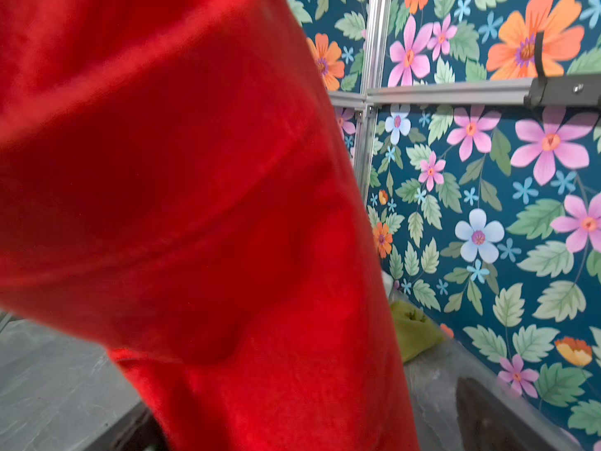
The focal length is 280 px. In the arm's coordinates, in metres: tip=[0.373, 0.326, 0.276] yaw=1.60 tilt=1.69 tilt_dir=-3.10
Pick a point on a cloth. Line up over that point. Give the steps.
Cloth: at (420, 335)
Going straight down, the gripper lands: below the picture
Gap right in the picture: about 0.192 m
Gap up in the picture: about 0.301 m
Picture right, in the arm's axes = (cos(yaw), sin(yaw)) = (cos(1.60), sin(1.60)) = (-0.029, 1.000)
Picture up, in the arm's axes = (-sin(yaw), cos(yaw)) = (-1.000, -0.029)
Move = gap right * picture right + gap up * picture up = 0.192 * (-0.029, 1.000) + 0.301 * (-1.000, -0.029) = (-0.307, 0.183) m
New position = tip + move = (0.373, 0.326) + (-0.307, 0.183) = (0.066, 0.509) m
Length of the move = sqrt((-0.307)^2 + 0.183^2) = 0.357 m
Already lined up (within 0.02 m)? 0.357 >= 0.02, so no
